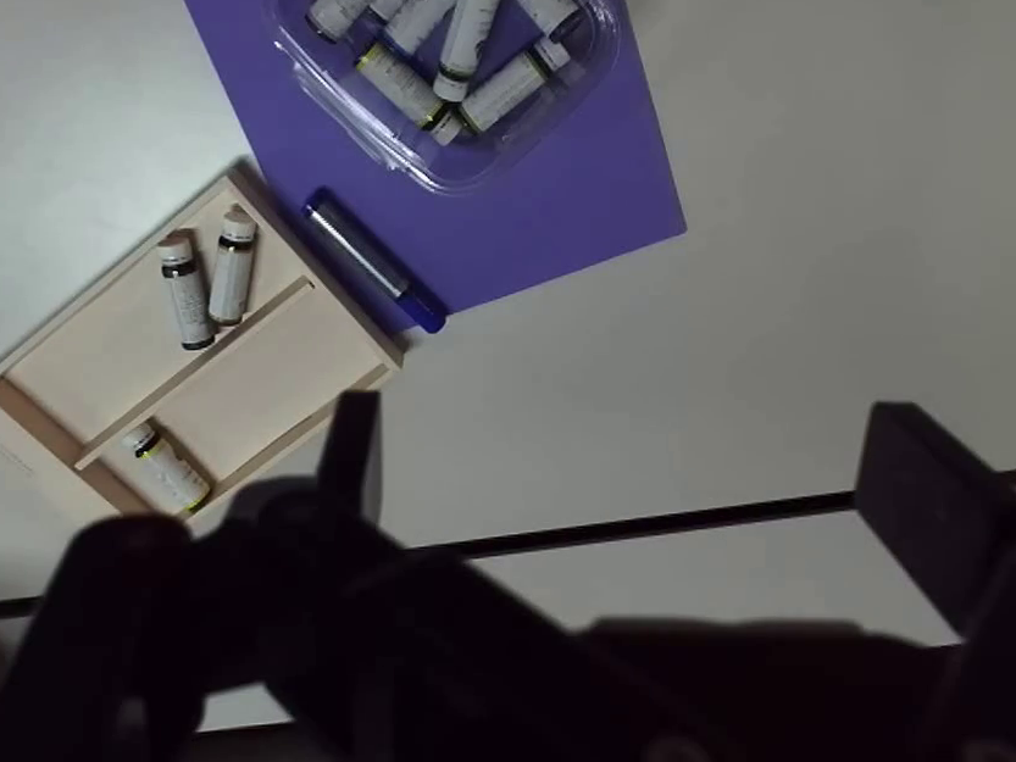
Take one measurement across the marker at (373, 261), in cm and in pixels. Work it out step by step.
Physical span ≈ 12.9 cm
Edge pixels: (309, 197), (440, 328)
Apparent span = √((440 - 309)² + (328 - 197)²) = 185 px
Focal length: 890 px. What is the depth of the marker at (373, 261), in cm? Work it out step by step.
Depth = focal length · physical span / apparent span = 890 · 12.9 / 185 = 62.1 cm
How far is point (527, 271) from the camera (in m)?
0.634
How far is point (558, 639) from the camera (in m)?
0.087
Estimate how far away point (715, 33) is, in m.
0.571
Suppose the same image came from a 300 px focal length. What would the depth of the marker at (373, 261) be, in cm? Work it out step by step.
Depth = focal length · physical span / apparent span = 300 · 12.9 / 185 = 20.9 cm
